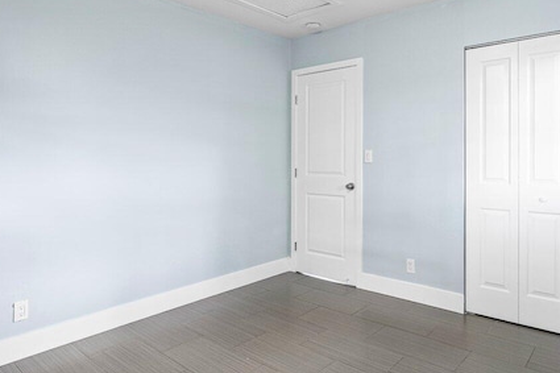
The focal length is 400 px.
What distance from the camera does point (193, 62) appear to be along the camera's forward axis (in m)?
3.58

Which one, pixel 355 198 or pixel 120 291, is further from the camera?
pixel 355 198

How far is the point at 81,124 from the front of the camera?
299 cm

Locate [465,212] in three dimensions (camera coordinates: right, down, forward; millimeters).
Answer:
(1514, 212, 3091)

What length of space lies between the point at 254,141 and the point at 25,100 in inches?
76.8

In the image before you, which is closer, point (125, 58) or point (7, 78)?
point (7, 78)

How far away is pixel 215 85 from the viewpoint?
12.3ft

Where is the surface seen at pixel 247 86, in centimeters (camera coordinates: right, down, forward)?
(-32, -102, 402)

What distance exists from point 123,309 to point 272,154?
1.98 metres

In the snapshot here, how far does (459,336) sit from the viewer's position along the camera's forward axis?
9.06ft

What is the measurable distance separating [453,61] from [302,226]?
2277 millimetres

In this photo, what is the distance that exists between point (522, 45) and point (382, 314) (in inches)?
92.8

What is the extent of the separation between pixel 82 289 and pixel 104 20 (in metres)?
1.95

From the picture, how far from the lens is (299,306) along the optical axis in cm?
348

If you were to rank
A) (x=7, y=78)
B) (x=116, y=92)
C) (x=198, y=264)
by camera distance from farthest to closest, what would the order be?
(x=198, y=264)
(x=116, y=92)
(x=7, y=78)

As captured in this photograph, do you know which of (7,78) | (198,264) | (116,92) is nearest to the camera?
(7,78)

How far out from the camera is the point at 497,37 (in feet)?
9.29

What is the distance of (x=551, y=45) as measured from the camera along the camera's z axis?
2570 millimetres

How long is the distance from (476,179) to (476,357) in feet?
4.28

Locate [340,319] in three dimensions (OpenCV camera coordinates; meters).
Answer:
(0.49, 1.04, 3.18)

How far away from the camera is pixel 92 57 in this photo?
3.01 metres

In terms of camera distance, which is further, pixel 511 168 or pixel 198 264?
pixel 198 264

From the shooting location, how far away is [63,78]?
9.48 feet
